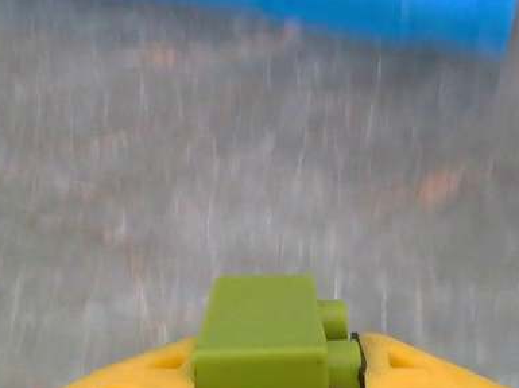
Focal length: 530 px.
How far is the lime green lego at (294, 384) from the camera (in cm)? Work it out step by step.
True span ≈ 2.3 cm
Opposite edges: (196, 384), (359, 384)
Apparent span = 359 - 196 = 163 px
Distance from the camera = focal length × true span / apparent span = 530 × 2.3 / 163 = 7.5 cm
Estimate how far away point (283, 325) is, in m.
0.08
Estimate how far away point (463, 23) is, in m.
0.21
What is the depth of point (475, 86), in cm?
24.3
